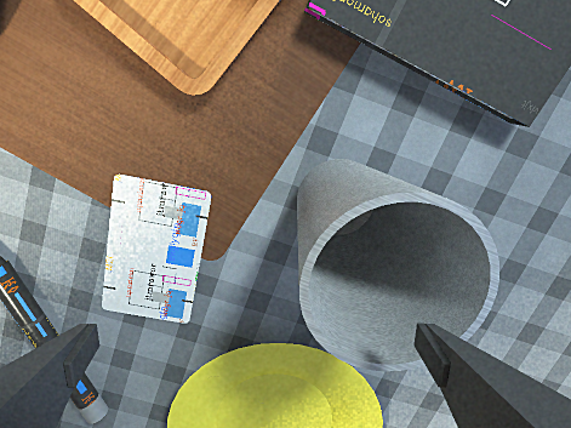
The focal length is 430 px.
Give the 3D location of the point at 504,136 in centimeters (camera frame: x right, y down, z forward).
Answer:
(11.7, -4.1, 24.3)

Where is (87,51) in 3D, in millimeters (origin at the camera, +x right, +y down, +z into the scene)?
(-99, -81, 212)

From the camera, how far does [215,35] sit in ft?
0.696

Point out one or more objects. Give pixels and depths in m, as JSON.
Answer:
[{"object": "plate", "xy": [275, 410], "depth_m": 0.284}, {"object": "cup", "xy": [387, 264], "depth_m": 0.208}, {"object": "card", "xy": [154, 247], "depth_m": 0.245}, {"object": "marker", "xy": [33, 321], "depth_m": 0.240}]

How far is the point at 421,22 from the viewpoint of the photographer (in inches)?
8.07

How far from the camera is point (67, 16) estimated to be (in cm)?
20.7

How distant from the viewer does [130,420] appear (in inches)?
11.13

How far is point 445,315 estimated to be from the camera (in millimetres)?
163

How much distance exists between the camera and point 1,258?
0.768ft

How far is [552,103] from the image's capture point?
0.240 metres

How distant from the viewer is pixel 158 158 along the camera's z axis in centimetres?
23.1
